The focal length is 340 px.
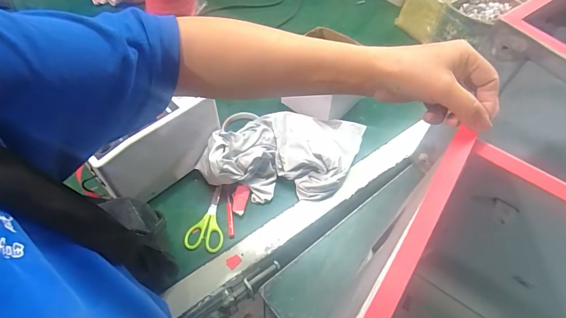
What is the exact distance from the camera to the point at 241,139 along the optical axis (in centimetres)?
59.6

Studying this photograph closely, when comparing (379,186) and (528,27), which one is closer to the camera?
(528,27)

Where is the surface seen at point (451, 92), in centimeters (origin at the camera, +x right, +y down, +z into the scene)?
(12.6, -5.0, 25.8)

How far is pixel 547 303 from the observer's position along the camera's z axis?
0.402 metres

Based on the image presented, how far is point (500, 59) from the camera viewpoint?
0.433 metres

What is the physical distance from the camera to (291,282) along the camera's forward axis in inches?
21.16

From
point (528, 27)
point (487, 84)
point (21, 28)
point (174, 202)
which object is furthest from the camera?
point (174, 202)

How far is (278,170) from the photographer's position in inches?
24.48

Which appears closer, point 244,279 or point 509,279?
point 509,279

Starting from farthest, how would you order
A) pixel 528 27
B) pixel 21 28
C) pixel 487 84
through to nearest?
pixel 528 27 > pixel 487 84 > pixel 21 28

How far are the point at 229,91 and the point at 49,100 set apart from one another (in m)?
0.144

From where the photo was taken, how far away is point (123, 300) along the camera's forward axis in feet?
1.074

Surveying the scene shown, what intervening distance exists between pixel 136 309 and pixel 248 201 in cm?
27.9

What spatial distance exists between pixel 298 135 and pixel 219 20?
1.115 feet

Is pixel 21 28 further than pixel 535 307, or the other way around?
pixel 535 307

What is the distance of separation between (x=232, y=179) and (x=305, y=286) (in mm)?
208

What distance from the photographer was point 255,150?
1.927ft

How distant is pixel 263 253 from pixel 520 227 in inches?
13.62

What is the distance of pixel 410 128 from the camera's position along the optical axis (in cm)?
68.7

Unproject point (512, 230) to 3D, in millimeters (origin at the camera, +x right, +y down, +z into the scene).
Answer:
(237, 74, 353)

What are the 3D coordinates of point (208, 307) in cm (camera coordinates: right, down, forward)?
(-11.0, 21.8, 50.3)

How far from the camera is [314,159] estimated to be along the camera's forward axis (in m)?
0.582

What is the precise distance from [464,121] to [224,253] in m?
0.401
